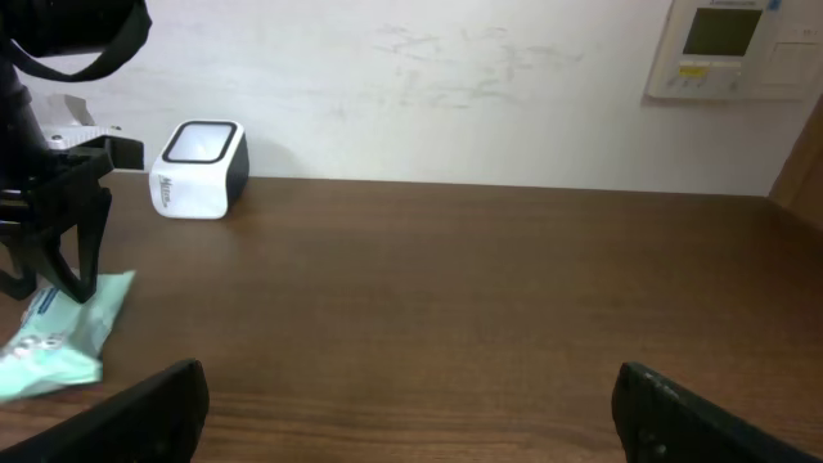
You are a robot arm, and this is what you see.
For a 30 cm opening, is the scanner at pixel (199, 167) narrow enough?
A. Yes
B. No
A
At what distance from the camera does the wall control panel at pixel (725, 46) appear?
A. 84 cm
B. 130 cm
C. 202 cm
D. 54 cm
D
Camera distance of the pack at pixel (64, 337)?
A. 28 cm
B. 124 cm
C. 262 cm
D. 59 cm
A
